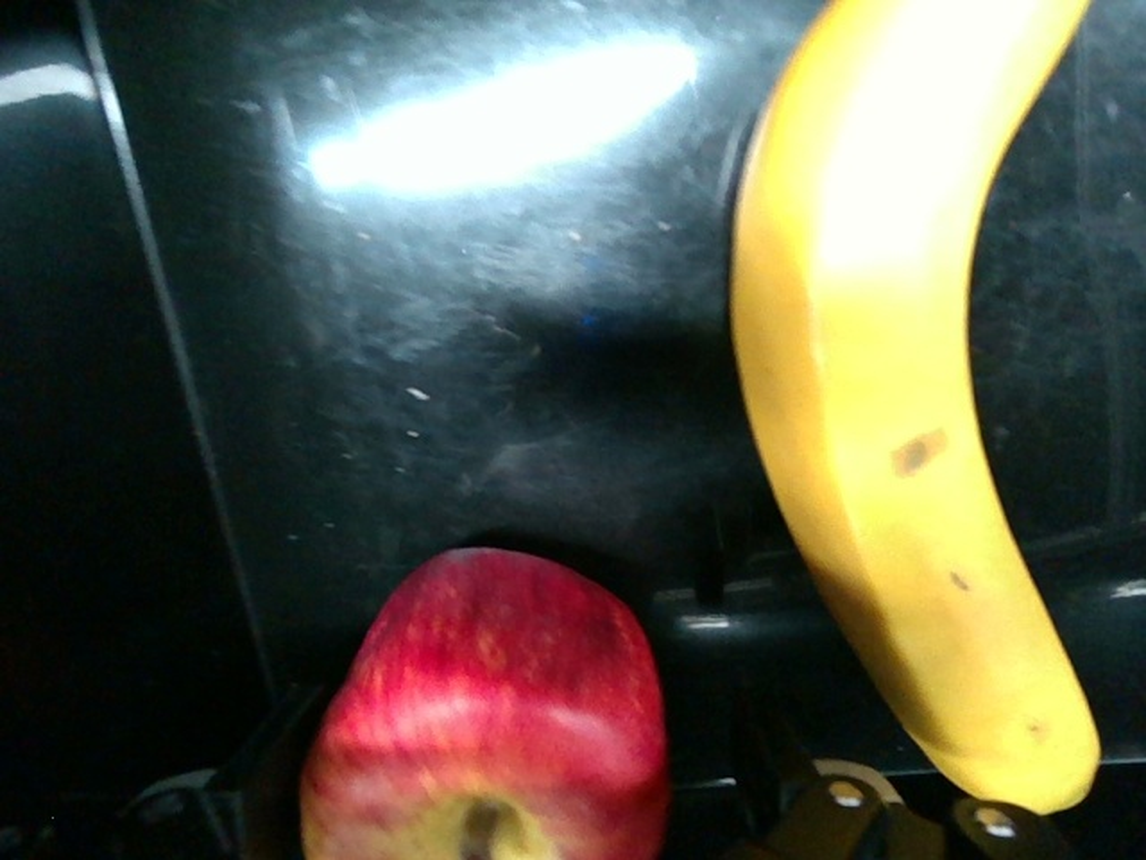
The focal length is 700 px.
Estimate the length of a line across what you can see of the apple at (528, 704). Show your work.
Physical size ≈ 6.3 cm
Opposite edges: (332, 704), (663, 704)
Size in pixels = 663 - 332 = 331 px
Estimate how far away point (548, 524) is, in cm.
16.8
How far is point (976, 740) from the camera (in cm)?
13.9
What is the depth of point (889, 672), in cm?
14.1
